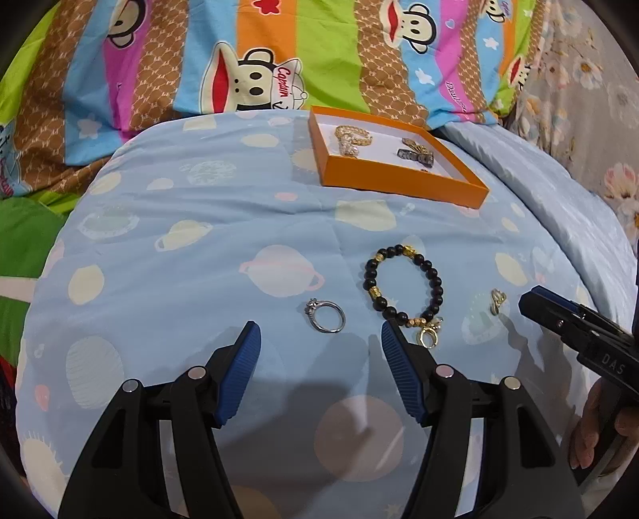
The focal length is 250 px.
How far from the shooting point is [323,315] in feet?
0.46

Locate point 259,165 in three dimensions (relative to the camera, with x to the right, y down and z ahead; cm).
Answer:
(-6.2, -9.7, 23.6)

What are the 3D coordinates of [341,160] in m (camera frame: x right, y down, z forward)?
(0.019, -0.087, 0.204)

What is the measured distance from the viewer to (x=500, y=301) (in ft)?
0.54

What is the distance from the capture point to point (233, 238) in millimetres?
165

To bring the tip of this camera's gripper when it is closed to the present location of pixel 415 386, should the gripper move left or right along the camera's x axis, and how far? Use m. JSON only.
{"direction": "right", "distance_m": 0.034}

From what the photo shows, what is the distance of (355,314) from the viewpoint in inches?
5.59

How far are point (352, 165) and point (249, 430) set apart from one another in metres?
0.21

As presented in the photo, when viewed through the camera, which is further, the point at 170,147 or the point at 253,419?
the point at 170,147

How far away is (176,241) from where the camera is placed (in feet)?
0.51

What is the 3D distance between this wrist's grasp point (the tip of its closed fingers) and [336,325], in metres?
0.01

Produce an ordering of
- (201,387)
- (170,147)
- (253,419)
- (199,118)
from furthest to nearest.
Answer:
(199,118) > (170,147) > (253,419) > (201,387)

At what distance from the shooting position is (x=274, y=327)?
129 millimetres

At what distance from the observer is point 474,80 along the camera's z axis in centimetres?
53.6

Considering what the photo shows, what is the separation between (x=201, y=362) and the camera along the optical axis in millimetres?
108

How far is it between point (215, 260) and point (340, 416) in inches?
4.70

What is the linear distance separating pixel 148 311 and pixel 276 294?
3.17 inches

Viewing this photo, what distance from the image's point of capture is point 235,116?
0.33 metres

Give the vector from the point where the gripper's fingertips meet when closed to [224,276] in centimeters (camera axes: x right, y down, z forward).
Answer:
(-5.8, -2.4, 1.3)

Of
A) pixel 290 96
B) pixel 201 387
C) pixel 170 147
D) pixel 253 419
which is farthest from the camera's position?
pixel 290 96

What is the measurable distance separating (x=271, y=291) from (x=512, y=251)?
25.9 centimetres

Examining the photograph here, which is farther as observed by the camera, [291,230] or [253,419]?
[291,230]

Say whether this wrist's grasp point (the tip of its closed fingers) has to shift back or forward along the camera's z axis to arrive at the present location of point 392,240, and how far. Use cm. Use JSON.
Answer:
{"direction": "forward", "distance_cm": 5.7}

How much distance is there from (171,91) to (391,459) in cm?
58.9

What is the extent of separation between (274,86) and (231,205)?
1.155ft

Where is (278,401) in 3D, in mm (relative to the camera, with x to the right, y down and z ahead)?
(-20, 68, 104)

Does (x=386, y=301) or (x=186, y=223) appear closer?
(x=386, y=301)
